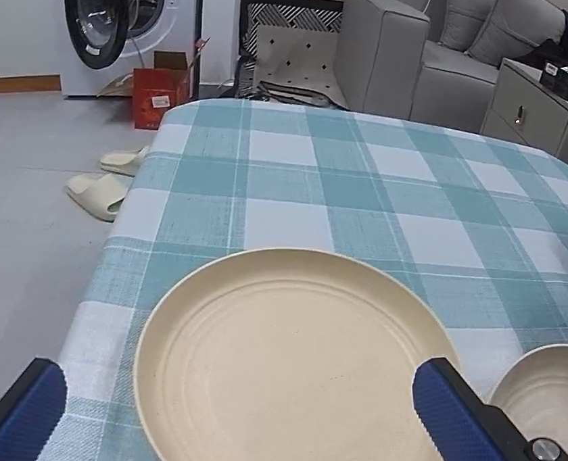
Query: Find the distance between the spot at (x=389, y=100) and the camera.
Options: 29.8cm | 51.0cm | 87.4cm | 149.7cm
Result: 149.7cm
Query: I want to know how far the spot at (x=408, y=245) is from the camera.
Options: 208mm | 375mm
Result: 375mm
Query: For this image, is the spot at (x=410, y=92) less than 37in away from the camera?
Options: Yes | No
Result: No
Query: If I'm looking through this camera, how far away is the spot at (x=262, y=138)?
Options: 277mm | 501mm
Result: 501mm
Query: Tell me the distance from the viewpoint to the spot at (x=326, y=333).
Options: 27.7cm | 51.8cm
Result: 27.7cm
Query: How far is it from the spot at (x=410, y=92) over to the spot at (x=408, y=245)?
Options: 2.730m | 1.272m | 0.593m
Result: 1.272m
